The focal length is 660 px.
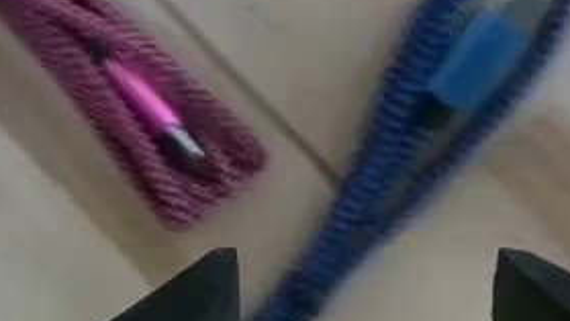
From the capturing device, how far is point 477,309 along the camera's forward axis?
0.137 meters

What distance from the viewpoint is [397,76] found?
0.129 m

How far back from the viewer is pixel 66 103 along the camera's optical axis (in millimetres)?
145

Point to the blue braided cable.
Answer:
(421, 131)

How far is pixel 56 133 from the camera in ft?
0.479

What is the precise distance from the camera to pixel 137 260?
0.147m

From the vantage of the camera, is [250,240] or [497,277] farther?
[250,240]

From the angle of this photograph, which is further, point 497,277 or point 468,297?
point 468,297

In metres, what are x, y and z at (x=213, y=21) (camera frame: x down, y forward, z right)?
(-0.028, 0.137, -0.014)

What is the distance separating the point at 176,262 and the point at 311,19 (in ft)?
0.195

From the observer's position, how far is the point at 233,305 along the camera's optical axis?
0.099 metres

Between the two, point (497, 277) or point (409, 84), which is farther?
point (409, 84)

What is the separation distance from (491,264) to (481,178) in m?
0.018

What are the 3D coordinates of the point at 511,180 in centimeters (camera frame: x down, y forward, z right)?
(0.4, 13.2, 4.6)

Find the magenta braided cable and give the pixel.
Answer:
[54, 11]

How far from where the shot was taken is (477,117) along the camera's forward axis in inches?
5.09

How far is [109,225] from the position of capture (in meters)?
0.147

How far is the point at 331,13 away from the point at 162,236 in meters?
0.059
